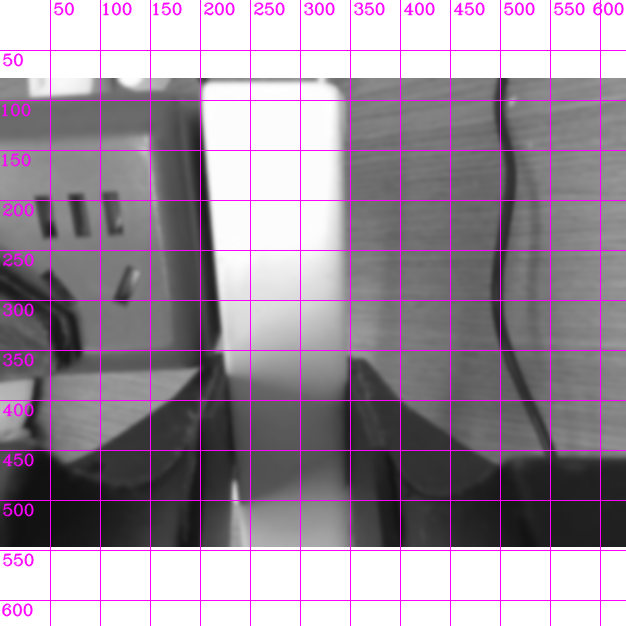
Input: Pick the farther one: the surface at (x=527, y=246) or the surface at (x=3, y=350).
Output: the surface at (x=527, y=246)
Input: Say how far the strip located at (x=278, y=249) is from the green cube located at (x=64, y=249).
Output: 41 mm
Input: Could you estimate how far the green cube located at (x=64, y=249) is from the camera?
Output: 104 mm
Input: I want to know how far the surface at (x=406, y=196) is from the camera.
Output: 229 mm
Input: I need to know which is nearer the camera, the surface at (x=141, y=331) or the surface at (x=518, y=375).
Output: the surface at (x=141, y=331)
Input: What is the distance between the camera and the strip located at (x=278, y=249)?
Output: 113 mm
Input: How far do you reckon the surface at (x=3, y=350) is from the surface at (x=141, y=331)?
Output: 26 mm
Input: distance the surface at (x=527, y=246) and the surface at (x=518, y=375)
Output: 47 mm
